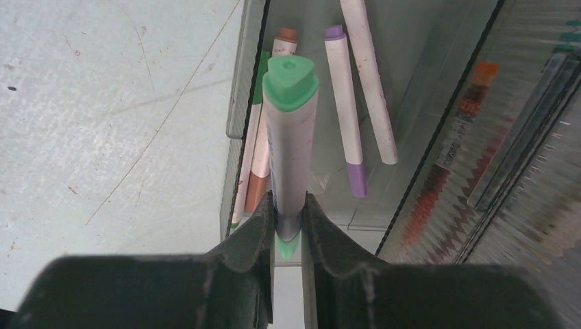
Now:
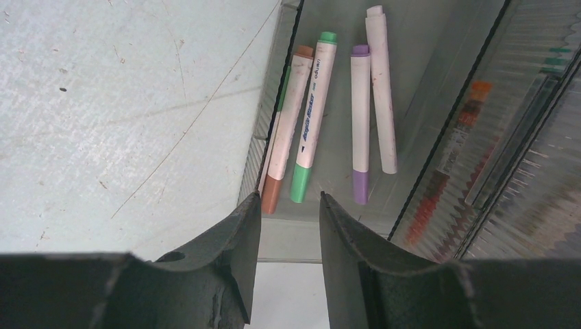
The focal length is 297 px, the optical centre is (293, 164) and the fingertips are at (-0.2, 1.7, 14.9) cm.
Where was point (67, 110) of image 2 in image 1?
[20, 111]
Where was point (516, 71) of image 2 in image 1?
[527, 50]
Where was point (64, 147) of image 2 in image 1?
[23, 152]
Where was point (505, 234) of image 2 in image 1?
[509, 239]
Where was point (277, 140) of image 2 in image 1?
[260, 134]
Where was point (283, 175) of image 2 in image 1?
[267, 172]
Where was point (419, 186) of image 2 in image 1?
[417, 182]
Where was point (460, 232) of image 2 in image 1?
[459, 233]
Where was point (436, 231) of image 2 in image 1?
[434, 231]
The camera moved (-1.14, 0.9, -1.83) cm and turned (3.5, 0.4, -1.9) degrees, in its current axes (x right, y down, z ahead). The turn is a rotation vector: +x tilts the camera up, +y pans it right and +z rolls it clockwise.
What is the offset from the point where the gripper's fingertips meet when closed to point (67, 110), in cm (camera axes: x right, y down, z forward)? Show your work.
In image 1: (20, 111)
Lens distortion: small
Corrected for the turn = (20, 111) rotated by (-3.5, -0.4, 1.9) degrees = (20, 120)
Parallax in x = 20 - 67 = -47 px
Pixels from centre = 20 - 293 = -273 px
Depth = (focal length * move right - pixels from centre * move ahead) / parallax = (297 * (-1.14) - (-273) * (-1.83)) / (-47) = (-338.58 - 499.59) / (-47) = -838.17 / (-47) = 17.8 cm
Right of the camera ≈ -13.7 cm
Down from the camera ≈ -3.3 cm
Offset = (right, down, depth) - fingertips = (-13.7, -3.3, 17.8) - (-0.2, 1.7, 14.9) = (-13.5, -5.0, 2.9) cm
Between the fingers? no
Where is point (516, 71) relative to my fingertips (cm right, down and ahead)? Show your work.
In image 1: (527, 50)
Lens distortion: small
Corrected for the turn = (527, 50) rotated by (-3.5, -0.4, 1.9) degrees = (522, 78)
Parallax in y = 78 - 71 = 7 px, too small to triangulate
Depth ≈ 14.8 cm
Right of the camera ≈ 11.3 cm
Down from the camera ≈ -4.7 cm
Offset = (right, down, depth) - fingertips = (11.3, -4.7, 14.8) - (-0.2, 1.7, 14.9) = (11.5, -6.4, -0.1) cm
Between the fingers? no
